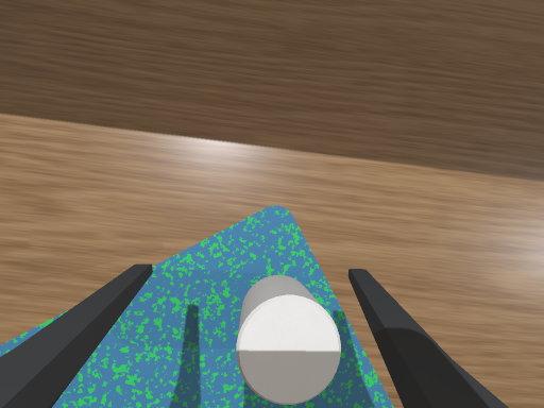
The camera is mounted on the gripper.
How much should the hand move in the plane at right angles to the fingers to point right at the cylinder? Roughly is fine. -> 15mm to the right, 32mm down
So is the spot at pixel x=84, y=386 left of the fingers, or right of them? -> left
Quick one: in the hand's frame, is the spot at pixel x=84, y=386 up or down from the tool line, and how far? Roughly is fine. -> 89mm down
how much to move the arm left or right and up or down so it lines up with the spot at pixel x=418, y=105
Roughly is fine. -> 107mm to the right, 69mm up
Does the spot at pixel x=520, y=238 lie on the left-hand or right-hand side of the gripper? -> right
